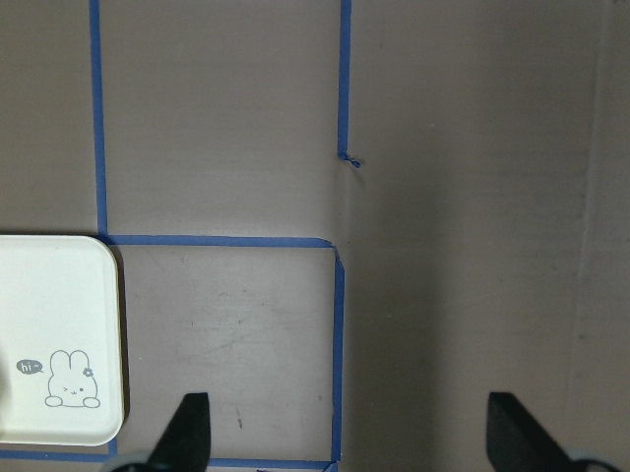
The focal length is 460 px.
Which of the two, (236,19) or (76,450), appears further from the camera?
(76,450)

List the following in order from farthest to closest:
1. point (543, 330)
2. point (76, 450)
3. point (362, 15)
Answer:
1. point (76, 450)
2. point (543, 330)
3. point (362, 15)

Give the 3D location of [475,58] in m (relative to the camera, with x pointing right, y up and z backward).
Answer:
(0.150, 0.170, -0.433)

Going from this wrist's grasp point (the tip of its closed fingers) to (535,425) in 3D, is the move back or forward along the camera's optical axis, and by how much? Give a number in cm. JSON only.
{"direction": "back", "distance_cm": 3.6}

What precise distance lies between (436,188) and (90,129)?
34.7cm

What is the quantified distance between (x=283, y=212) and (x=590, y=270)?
0.311m

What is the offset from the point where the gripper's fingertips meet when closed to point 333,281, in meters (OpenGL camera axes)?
(0.004, 0.013, -0.304)

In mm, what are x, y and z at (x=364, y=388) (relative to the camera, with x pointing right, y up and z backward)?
(49, -158, -477)

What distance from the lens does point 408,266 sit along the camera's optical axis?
0.460 meters

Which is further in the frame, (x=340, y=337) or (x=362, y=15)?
(x=340, y=337)

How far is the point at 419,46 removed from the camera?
0.433m

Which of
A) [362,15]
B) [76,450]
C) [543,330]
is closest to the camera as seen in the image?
[362,15]

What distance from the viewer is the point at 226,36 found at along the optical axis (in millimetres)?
437

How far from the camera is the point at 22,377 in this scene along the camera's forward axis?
48.5 cm

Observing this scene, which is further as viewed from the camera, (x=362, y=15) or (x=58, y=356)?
(x=58, y=356)

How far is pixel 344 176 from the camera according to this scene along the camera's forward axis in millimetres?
450

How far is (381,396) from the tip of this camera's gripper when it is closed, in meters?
0.339

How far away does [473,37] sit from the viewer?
430 mm

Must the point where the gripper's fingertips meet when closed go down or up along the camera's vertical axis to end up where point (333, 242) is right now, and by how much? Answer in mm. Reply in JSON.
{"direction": "up", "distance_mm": 53}

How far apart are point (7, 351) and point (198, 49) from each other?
373 mm

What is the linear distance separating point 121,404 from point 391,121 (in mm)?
402

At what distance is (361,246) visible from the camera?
45.9cm

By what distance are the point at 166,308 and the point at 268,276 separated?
111 mm

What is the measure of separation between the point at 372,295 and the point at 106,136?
0.310m

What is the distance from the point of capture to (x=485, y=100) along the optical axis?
1.435 feet

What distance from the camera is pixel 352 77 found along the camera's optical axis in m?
0.438

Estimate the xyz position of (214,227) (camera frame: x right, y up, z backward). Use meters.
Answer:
(-0.104, 0.010, -0.461)
